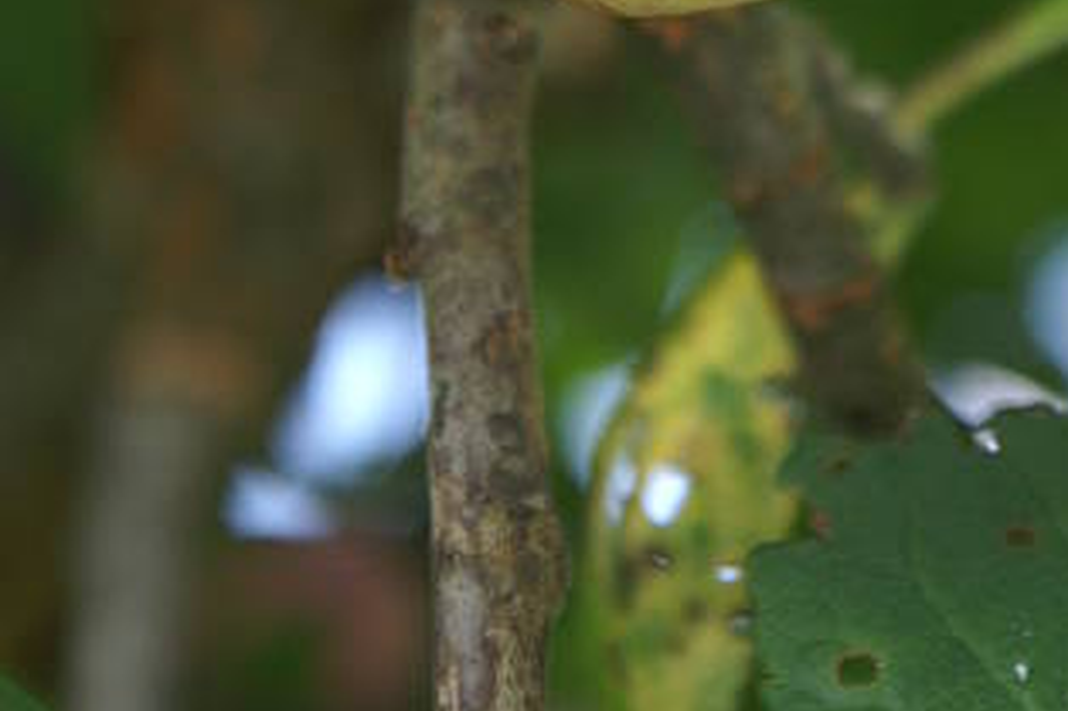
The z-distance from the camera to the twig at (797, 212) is 29 cm.
